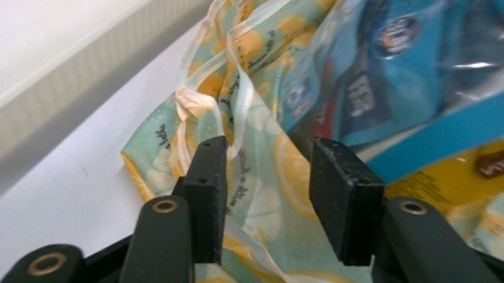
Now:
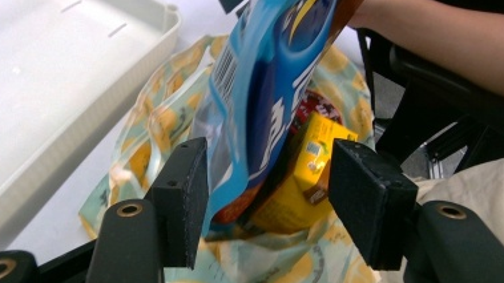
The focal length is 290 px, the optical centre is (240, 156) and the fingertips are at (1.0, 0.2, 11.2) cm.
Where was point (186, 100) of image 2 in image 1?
[277, 22]
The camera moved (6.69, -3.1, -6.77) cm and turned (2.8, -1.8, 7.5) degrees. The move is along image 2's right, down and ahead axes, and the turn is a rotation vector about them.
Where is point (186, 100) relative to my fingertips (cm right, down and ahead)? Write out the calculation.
Same point in image 1: (277, 22)
Lens distortion: small
Without the rotation = (277, 22) rotated by (-2.8, 1.8, -7.5) degrees = (269, 34)
Parallax in x = 269 − 186 = 83 px
Pixels from centre = 269 − 240 = 29 px
Depth = (focal length × move right − pixels from centre × move ahead) ÷ parallax = (290 × 6.69 − 29 × (-6.77)) ÷ 83 = (1940.1 − (-196.33)) ÷ 83 = 2136.43 ÷ 83 = 25.7 cm
Right of the camera = (x − centre x) × depth ÷ focal length = (186 − 240) × 25.7 ÷ 290 = -4.8 cm
Down from the camera = (y − centre y) × depth ÷ focal length = (100 − 156) × 25.7 ÷ 290 = -5.0 cm
From the fingertips = (right, down, depth) − fingertips = (-4.8, -5.0, 25.7) − (1.0, 0.2, 11.2) = (-5.8, -5.2, 14.5) cm
Would closing now pinch that exact spot? no
